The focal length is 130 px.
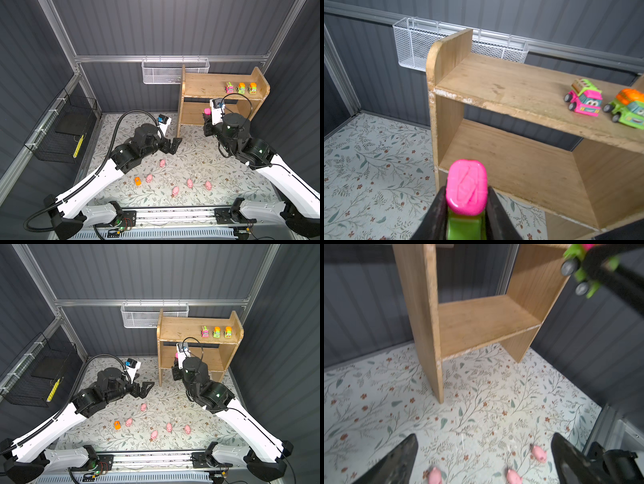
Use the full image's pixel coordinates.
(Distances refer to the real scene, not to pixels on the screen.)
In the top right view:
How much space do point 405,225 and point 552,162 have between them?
1.580ft

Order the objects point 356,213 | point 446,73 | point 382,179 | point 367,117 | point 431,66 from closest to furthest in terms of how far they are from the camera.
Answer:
point 431,66 < point 446,73 < point 356,213 < point 382,179 < point 367,117

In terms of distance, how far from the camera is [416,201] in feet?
1.481

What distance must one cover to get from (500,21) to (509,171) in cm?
42.1

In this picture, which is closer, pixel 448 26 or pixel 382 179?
pixel 448 26

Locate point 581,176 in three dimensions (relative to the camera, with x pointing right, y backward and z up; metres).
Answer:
(0.260, -0.407, -0.141)

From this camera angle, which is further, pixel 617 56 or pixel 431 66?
pixel 617 56

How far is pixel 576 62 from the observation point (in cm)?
47.9

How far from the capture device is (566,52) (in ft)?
1.470

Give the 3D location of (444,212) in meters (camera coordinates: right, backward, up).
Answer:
(-0.021, -0.071, -0.046)

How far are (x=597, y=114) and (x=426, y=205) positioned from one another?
0.516 metres

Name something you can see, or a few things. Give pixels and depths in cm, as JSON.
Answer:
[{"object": "pink-topped green toy vehicle", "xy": [466, 187], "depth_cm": 7.8}]

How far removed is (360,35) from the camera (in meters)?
0.481

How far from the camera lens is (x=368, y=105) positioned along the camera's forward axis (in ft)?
2.296

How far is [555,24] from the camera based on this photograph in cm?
42.2

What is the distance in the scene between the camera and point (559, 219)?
17.53 inches

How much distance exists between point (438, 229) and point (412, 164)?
1.888 ft

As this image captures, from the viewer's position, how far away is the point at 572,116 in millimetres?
207
